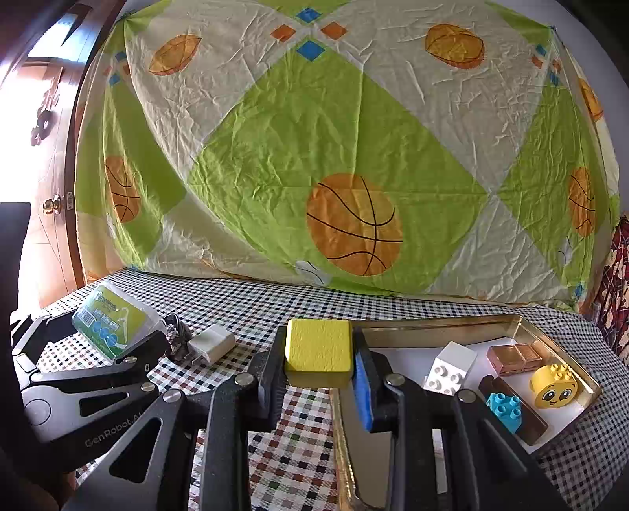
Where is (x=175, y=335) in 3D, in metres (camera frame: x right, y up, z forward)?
(-0.161, -0.074, 0.233)

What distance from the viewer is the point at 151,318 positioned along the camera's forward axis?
134mm

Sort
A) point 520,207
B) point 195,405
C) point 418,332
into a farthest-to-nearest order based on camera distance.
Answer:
point 520,207, point 418,332, point 195,405

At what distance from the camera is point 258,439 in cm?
15.8

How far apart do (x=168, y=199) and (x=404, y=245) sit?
1.498 feet

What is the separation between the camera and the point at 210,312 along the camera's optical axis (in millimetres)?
349

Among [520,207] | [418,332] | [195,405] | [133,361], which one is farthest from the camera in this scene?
[520,207]

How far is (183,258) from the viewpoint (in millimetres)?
450

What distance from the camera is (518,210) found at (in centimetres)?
31.9

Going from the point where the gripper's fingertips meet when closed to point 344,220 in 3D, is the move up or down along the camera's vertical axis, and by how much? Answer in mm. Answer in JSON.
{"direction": "up", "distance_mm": 115}

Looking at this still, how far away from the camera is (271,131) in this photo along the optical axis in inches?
13.16

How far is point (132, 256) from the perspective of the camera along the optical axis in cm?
44.3

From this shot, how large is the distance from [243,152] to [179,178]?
15.9 cm

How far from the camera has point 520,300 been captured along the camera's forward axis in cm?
36.8

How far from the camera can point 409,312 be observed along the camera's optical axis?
379 mm

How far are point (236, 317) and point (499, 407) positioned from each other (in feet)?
1.132

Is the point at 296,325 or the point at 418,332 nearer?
the point at 296,325

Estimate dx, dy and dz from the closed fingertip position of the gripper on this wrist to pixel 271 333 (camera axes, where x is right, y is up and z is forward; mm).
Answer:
(-62, -47, 183)

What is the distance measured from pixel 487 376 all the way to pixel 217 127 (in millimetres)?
528

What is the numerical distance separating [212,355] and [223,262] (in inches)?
9.74

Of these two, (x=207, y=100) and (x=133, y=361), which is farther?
(x=207, y=100)

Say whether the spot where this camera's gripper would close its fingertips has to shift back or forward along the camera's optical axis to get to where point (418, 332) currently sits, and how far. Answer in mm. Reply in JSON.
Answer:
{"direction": "forward", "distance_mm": 131}

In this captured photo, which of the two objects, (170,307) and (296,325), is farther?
(170,307)

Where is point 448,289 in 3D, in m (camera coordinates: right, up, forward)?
(0.236, -0.033, 0.389)

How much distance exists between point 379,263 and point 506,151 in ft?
1.061

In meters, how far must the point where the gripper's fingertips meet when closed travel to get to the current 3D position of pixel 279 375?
0.049

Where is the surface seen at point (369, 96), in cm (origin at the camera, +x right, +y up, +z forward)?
(8.2, 27.5, 30.3)
